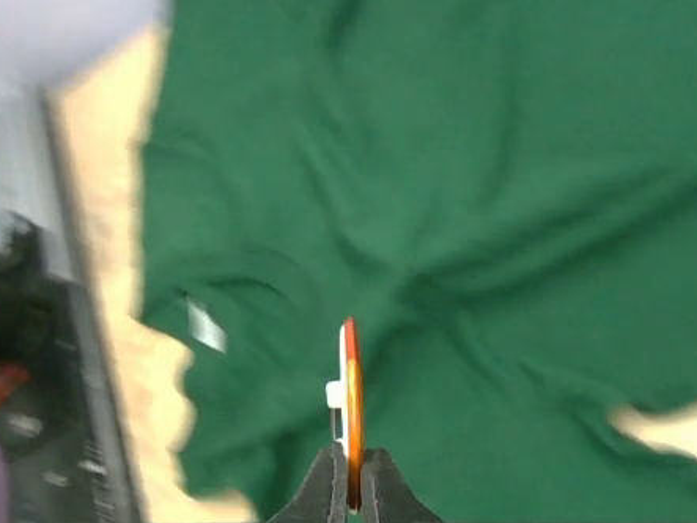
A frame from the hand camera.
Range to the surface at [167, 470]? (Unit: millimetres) approx. 449 mm
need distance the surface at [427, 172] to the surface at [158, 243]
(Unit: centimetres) approx. 21.6 cm
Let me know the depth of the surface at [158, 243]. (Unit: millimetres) approx. 530 mm
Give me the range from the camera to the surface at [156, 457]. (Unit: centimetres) approx. 45.7 cm
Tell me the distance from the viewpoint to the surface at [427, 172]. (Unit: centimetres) approx. 45.9 cm
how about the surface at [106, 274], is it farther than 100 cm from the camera no
